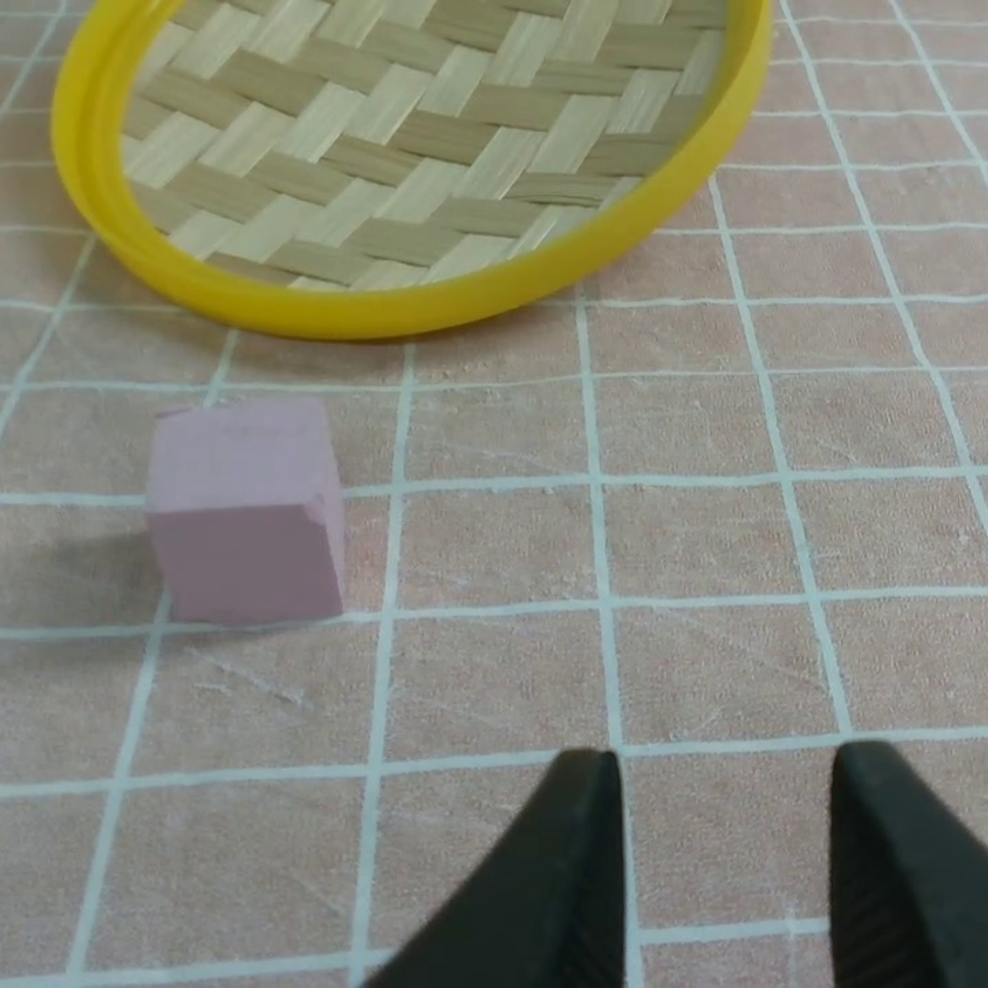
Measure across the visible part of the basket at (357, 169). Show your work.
True size ≈ 19.9 cm
Edge pixels: (59, 170), (711, 170)
Apparent size = 711 - 59 = 652 px
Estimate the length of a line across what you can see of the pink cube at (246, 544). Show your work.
True size ≈ 4.7 cm
Edge pixels: (236, 404), (253, 623)
Apparent size = sqrt((253 - 236)^2 + (623 - 404)^2) = 220 px
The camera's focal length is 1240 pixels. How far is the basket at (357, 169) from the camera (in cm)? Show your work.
Depth = focal length * true size / apparent size = 1240 * 19.9 / 652 = 37.8 cm
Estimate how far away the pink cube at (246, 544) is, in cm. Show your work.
Depth = focal length * true size / apparent size = 1240 * 4.7 / 220 = 26.5 cm
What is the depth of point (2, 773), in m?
0.240
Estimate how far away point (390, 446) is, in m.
0.311
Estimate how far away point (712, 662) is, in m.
0.267
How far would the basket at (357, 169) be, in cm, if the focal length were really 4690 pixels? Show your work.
Depth = focal length * true size / apparent size = 4690 * 19.9 / 652 = 143.1 cm
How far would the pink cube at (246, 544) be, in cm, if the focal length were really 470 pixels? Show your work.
Depth = focal length * true size / apparent size = 470 * 4.7 / 220 = 10.0 cm
